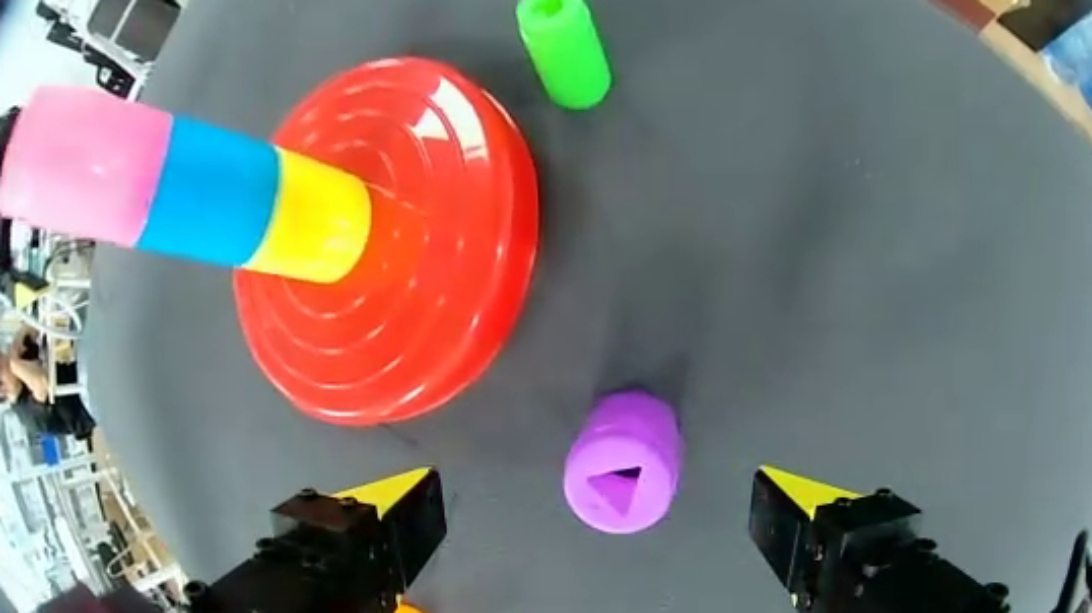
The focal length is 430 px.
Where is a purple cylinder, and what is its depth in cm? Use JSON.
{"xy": [624, 459], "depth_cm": 10.7}
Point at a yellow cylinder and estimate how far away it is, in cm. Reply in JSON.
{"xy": [317, 232], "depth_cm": 12.5}
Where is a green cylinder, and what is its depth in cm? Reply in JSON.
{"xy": [557, 29], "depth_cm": 11.5}
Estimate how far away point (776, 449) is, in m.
0.156
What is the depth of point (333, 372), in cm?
15.0
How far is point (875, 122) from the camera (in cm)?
14.7
